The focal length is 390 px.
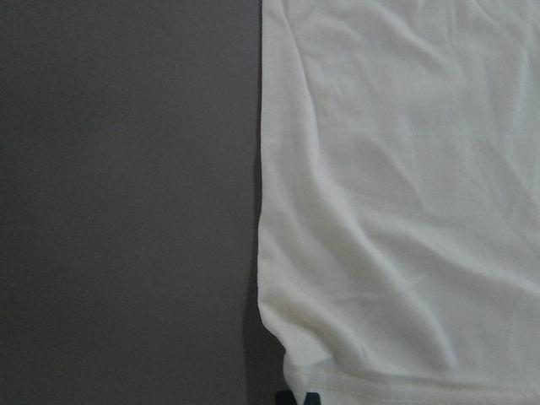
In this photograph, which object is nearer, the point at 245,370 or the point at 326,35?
the point at 245,370

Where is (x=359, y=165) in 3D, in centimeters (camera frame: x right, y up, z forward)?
(4.0, 1.8, 17.9)

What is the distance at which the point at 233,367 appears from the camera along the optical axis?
162 mm

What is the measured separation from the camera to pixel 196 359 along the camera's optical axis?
16.1 centimetres

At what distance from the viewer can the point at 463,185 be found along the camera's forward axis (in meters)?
0.19

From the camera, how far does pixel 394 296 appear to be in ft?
0.57

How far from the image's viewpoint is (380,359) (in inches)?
6.71

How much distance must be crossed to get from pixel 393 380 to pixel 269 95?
13.6cm

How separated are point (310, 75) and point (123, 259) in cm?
11.5

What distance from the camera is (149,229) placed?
0.16 meters

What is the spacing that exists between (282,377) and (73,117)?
0.457 ft

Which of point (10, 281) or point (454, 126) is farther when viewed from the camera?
point (454, 126)

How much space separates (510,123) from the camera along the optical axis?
0.631 feet

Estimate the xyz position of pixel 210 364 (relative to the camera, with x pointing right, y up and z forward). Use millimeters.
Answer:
(-25, -66, 161)

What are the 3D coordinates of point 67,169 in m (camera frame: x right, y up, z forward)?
(-0.083, 0.015, 0.160)

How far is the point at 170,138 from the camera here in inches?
6.62

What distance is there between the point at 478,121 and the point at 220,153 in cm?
12.6

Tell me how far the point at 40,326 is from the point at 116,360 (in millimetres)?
32

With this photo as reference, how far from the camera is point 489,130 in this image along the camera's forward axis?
7.50 inches

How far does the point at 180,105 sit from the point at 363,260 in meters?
0.10

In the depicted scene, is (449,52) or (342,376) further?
(449,52)
